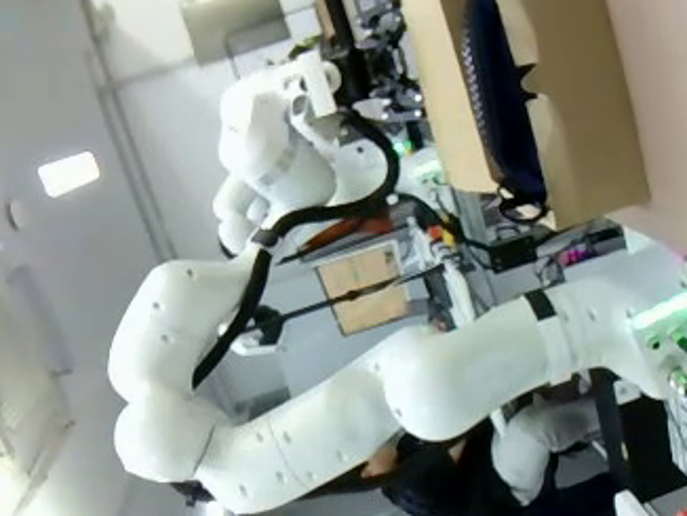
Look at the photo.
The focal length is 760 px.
How far does the camera sit from the spot at (420, 7)? In metres, please. No need to be exact.
Answer: ~0.80 m
How far does the camera sit from the spot at (635, 378)? In metres, please. No need to be exact.
Answer: ~0.89 m
How far does the camera sit from the spot at (175, 104)? In metres, please. No need to be exact.
Answer: ~6.58 m
